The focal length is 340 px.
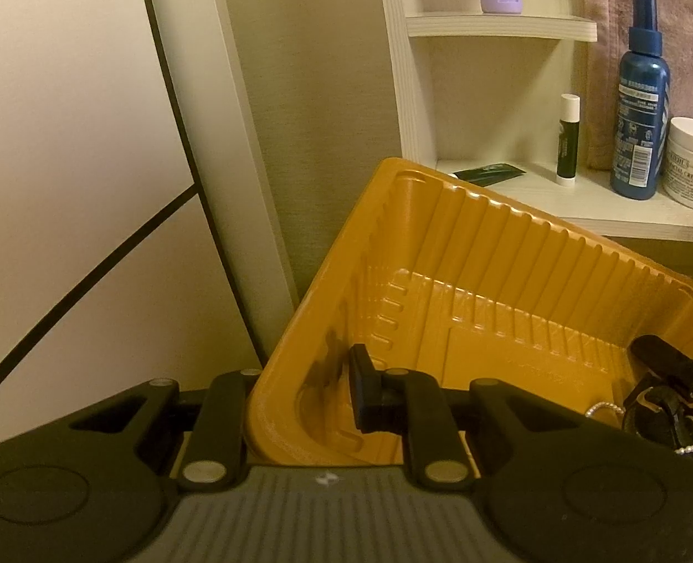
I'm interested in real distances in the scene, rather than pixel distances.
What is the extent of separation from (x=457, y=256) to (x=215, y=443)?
19.3cm

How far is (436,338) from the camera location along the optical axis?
214 mm

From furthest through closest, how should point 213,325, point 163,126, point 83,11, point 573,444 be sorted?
point 213,325 > point 163,126 > point 83,11 > point 573,444

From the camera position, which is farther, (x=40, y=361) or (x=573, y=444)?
(x=40, y=361)

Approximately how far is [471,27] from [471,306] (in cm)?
18.0

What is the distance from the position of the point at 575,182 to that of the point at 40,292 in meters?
0.441

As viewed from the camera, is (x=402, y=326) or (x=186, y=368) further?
(x=186, y=368)

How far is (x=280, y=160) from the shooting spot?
38.1 centimetres

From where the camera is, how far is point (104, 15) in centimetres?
20.7

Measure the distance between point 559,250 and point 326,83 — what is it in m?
0.256

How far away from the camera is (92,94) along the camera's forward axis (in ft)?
0.746

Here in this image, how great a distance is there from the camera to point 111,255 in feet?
0.927

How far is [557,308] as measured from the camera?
228 millimetres

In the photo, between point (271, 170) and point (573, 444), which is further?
point (271, 170)

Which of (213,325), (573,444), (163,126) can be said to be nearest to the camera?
(573,444)

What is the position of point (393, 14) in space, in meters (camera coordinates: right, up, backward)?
(0.030, 0.166, -0.186)

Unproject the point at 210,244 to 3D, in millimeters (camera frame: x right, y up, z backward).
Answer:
(-157, 42, -405)

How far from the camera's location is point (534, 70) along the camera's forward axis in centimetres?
24.3

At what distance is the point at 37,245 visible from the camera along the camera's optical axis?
21.0cm

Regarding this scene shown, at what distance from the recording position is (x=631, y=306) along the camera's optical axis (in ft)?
0.691

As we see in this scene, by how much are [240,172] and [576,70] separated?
34.0cm

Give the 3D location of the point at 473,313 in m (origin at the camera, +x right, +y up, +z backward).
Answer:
(0.083, -0.021, -0.231)

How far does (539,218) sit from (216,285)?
1.157 ft
